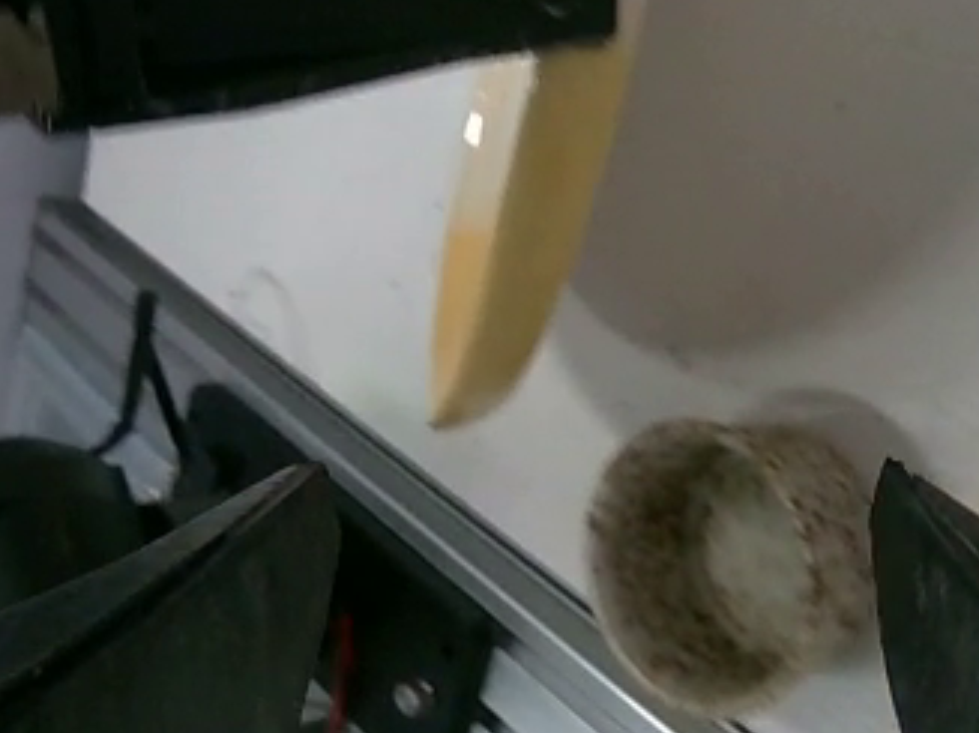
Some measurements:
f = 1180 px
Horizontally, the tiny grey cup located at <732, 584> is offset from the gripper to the right.
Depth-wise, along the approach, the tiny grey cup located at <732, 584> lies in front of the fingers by 3.0 inches.
